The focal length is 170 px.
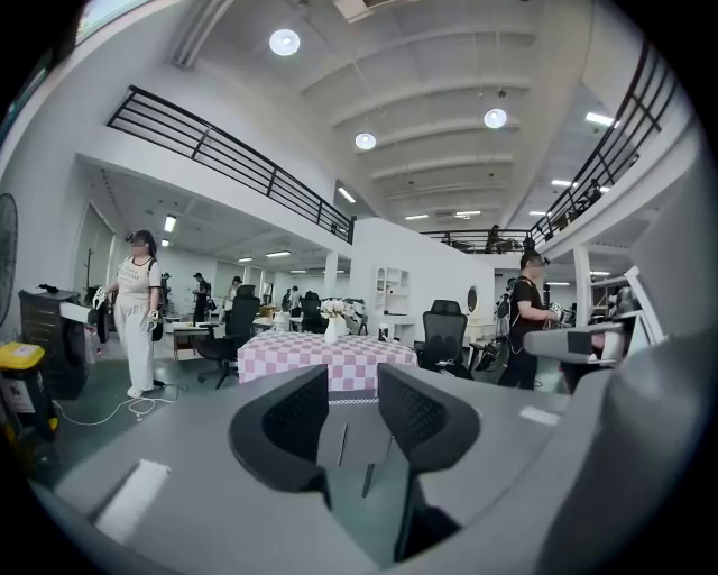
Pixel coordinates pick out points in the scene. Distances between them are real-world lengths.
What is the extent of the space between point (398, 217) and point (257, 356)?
291.06 inches

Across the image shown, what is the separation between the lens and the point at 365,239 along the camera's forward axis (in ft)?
16.201

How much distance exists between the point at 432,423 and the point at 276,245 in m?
5.318

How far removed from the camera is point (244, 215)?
2.493 metres

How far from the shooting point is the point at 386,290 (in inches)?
161.61

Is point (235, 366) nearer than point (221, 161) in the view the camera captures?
Yes

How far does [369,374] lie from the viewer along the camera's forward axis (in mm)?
1032

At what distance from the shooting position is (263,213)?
8.868 ft

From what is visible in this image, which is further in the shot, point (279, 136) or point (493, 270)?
point (493, 270)

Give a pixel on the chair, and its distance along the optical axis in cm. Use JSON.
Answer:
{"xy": [442, 335], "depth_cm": 178.6}

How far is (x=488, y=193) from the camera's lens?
201.98 inches

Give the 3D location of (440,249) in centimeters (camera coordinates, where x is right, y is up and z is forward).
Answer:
(229.8, 90.9, 416.1)

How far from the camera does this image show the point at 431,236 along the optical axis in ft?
19.309

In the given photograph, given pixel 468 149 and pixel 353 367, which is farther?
pixel 468 149

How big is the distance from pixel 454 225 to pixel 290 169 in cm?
618.7

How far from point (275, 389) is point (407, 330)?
14.513ft

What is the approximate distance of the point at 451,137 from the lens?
3.721 metres

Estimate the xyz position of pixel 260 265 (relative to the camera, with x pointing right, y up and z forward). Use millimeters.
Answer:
(-3632, 722, 6125)
